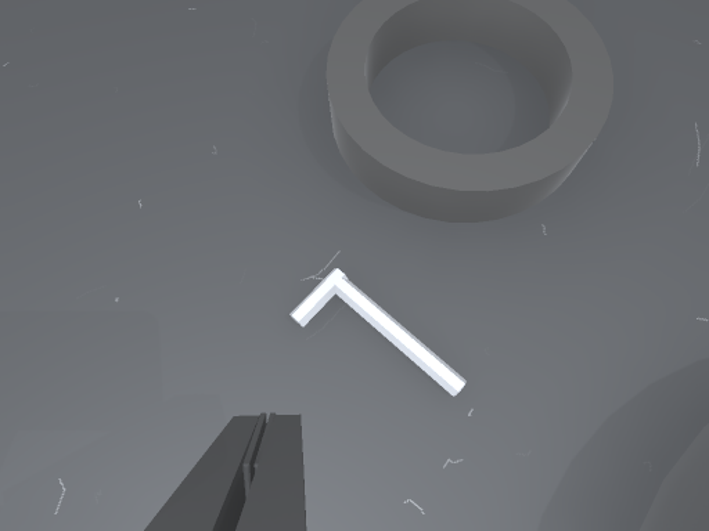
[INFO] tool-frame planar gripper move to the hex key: right 27 millimeters and up 3 millimeters
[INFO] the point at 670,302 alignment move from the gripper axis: right 129 millimeters and up 9 millimeters
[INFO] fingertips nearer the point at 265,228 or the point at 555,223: the point at 265,228
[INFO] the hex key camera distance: 161 millimeters
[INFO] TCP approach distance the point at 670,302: 68 millimeters
